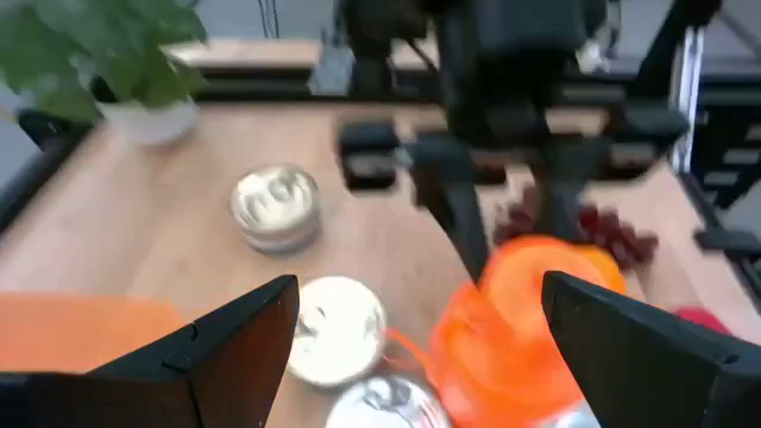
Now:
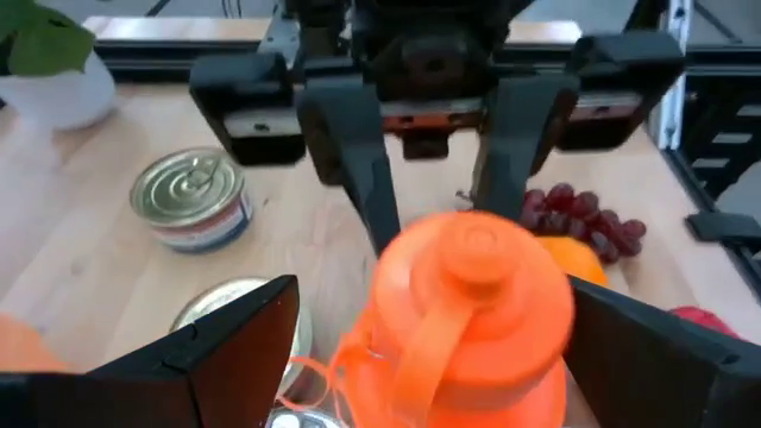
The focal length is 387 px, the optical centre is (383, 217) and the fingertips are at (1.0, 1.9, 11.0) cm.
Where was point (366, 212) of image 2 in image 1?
[462, 234]
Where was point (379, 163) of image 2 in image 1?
[472, 200]
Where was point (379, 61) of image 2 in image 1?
[469, 125]
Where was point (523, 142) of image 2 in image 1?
[572, 186]
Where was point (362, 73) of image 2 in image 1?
[456, 135]
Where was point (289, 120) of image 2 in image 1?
[391, 162]
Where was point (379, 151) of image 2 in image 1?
[471, 191]
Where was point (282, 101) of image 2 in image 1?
[387, 148]
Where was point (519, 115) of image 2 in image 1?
[568, 168]
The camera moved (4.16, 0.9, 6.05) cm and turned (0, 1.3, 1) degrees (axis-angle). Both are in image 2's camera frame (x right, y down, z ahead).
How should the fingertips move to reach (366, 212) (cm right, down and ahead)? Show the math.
In image 1: (462, 234)
Lens distortion: small
Corrected for the turn = (462, 234) rotated by (0, -1.3, -1) degrees = (453, 233)
Shift in x = 453 − 366 = 87 px
Pixels from centre = 453 − 383 = 70 px
Depth = (focal length × move right − pixels from centre × move ahead) / shift = (387 × 4.16 − 70 × 6.05) / 87 = (1609.92 − 423.5) / 87 = 1186.42 / 87 = 13.6 cm
Right of the camera = (x − centre x) × depth / focal length = (366 − 383) × 13.6 / 387 = -0.6 cm
Down from the camera = (y − centre y) × depth / focal length = (212 − 217) × 13.6 / 387 = -0.2 cm
From the fingertips = (right, down, depth) − fingertips = (-0.6, -0.2, 13.6) − (1.0, 1.9, 11.0) = (-1.6, -2.1, 2.6) cm
Between the fingers? no
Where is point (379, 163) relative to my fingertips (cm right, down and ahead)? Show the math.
In image 1: (472, 200)
Lens distortion: small
Corrected for the turn = (472, 200) rotated by (0, -1.3, -1) degrees = (462, 199)
Shift in x = 462 − 379 = 83 px
Pixels from centre = 462 − 383 = 79 px
Depth = (focal length × move right − pixels from centre × move ahead) / shift = (387 × 4.16 − 79 × 6.05) / 83 = (1609.92 − 477.95) / 83 = 1131.97 / 83 = 13.6 cm
Right of the camera = (x − centre x) × depth / focal length = (379 − 383) × 13.6 / 387 = -0.1 cm
Down from the camera = (y − centre y) × depth / focal length = (163 − 217) × 13.6 / 387 = -1.9 cm
From the fingertips = (right, down, depth) − fingertips = (-0.1, -1.9, 13.6) − (1.0, 1.9, 11.0) = (-1.1, -3.8, 2.6) cm
Between the fingers? no
